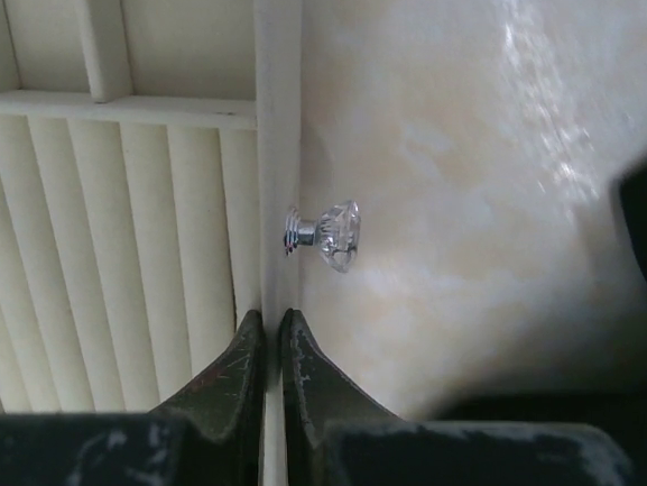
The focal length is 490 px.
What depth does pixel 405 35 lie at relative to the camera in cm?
13.5

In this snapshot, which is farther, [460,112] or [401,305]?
[401,305]

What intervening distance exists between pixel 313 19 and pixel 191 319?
0.105 meters

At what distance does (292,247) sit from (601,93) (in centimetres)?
9.4

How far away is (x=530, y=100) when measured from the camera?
5.49 inches

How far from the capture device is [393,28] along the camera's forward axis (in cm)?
13.5

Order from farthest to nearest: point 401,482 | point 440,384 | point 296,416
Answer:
point 440,384
point 296,416
point 401,482

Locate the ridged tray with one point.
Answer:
(73, 205)

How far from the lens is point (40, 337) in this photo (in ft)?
0.608

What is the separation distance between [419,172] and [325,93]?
0.037 metres

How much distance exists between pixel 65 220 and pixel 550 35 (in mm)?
157

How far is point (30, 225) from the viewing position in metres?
0.163

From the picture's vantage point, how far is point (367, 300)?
17.4 cm

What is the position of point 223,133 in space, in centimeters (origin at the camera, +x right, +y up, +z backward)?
(-2.9, 3.2, -13.8)

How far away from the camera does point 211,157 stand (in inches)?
5.64

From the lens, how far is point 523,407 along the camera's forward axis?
0.173 meters

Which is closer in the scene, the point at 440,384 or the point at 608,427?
the point at 608,427

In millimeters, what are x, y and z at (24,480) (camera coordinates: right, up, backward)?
(-19, -15, -29)
